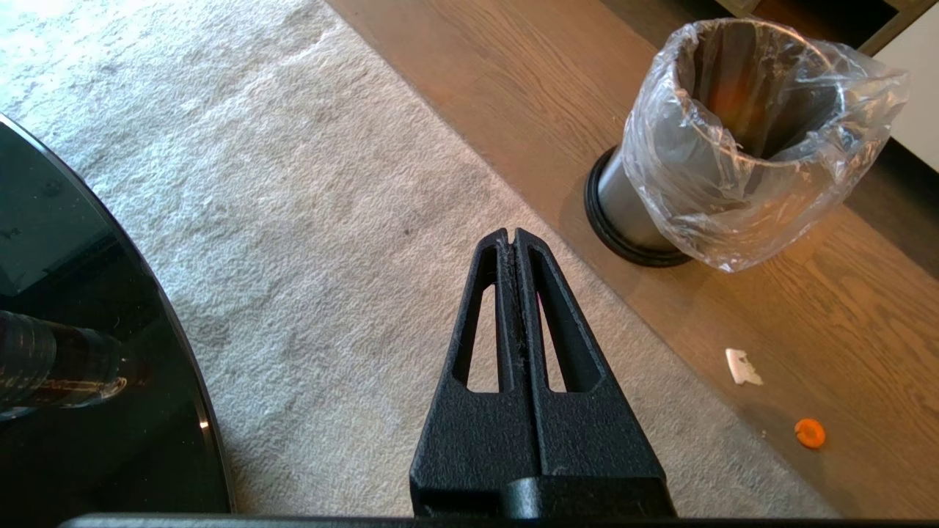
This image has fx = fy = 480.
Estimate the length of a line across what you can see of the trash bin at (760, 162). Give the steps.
Actual size ~ 23.4 cm
Edge pixels: (639, 94), (836, 205)
Size in the image = sqrt((836 - 639)**2 + (205 - 94)**2) = 226 px
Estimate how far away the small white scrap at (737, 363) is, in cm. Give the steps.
Actual size ~ 5.9 cm
Edge pixels: (728, 348), (749, 382)
Size in the image = sqrt((749 - 728)**2 + (382 - 348)**2) = 40 px
Distance = focal length * actual size / size in the image = 480 * 5.9 / 40 = 70.8 cm
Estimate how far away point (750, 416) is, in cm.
72.3
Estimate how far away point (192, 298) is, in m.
0.75
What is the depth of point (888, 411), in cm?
73.4
